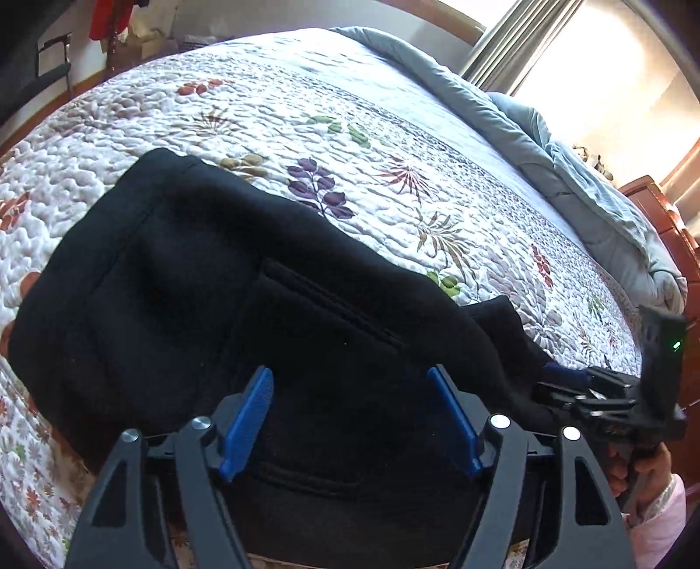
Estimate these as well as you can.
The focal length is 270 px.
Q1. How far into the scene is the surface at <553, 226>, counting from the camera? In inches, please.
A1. Roughly 20.4 inches.

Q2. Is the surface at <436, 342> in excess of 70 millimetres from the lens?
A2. yes

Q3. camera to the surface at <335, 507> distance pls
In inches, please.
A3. About 4.0 inches from the camera.

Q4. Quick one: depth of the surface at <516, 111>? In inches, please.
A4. I'd estimate 29.8 inches.

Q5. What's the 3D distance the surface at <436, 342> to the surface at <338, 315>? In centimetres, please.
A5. About 6.5 centimetres.

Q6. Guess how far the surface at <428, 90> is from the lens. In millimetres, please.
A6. 750 millimetres from the camera.

